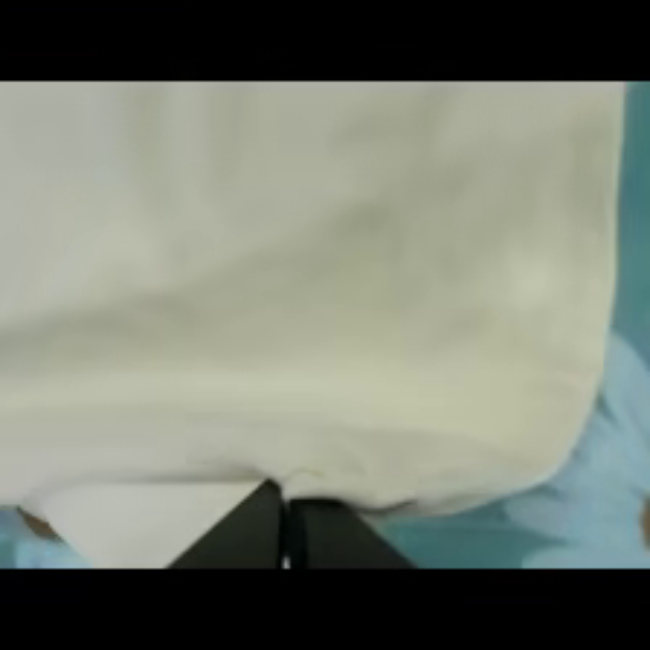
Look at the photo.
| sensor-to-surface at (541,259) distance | 18.9 cm |
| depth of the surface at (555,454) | 20.6 cm |
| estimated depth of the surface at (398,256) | 20.7 cm |
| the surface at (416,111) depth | 18.5 cm |
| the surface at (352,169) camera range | 20.0 cm |
